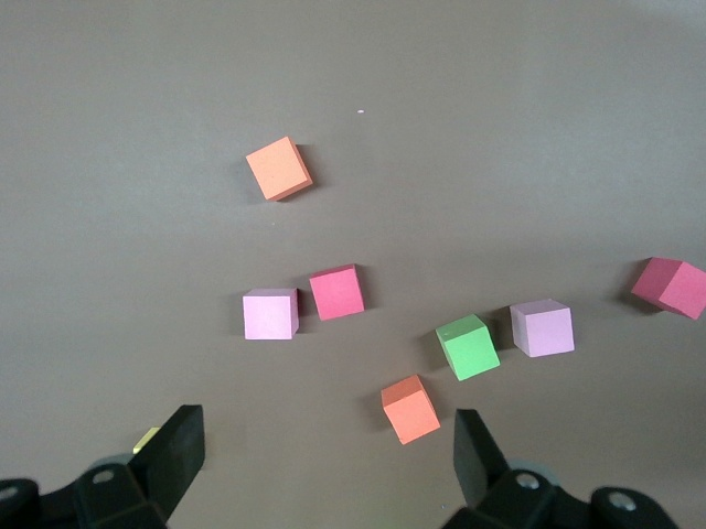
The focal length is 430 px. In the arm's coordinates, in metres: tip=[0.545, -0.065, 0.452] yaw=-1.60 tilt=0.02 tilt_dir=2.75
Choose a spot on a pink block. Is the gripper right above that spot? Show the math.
Pink block: pixel (337, 289)
Going straight down, the gripper lands at: (350, 285)
Error right in the image: about -0.019 m
Error up in the image: about -0.005 m
Image right, in the arm's axes = (cos(yaw), sin(yaw)) = (cos(-1.60), sin(-1.60)) = (-0.029, -1.000)
Image up, in the arm's axes = (-sin(yaw), cos(yaw)) = (1.000, -0.029)
Move = error right * image right + error up * image up = -0.019 * (-0.029, -1.000) + (-0.005) * (1.000, -0.029) = (-0.004, 0.019) m
Target = tip + move = (0.545, -0.065) + (-0.004, 0.019) = (0.541, -0.046) m
Distance to move = sqrt((-0.004)^2 + 0.019^2) = 0.019 m
Lined up (within 0.02 m)? 0.019 < 0.02, so yes
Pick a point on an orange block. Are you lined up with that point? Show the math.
Orange block: pixel (280, 171)
Going straight down, the gripper lands at: (350, 285)
Error right in the image: about -0.085 m
Error up in the image: about 0.148 m
Image right, in the arm's axes = (cos(yaw), sin(yaw)) = (cos(-1.60), sin(-1.60)) = (-0.029, -1.000)
Image up, in the arm's axes = (-sin(yaw), cos(yaw)) = (1.000, -0.029)
Move = error right * image right + error up * image up = -0.085 * (-0.029, -1.000) + 0.148 * (1.000, -0.029) = (0.150, 0.081) m
Target = tip + move = (0.545, -0.065) + (0.150, 0.081) = (0.695, 0.016) m
Distance to move = sqrt(0.150^2 + 0.081^2) = 0.170 m
Lined up (within 0.02 m)? 0.170 >= 0.02, so no
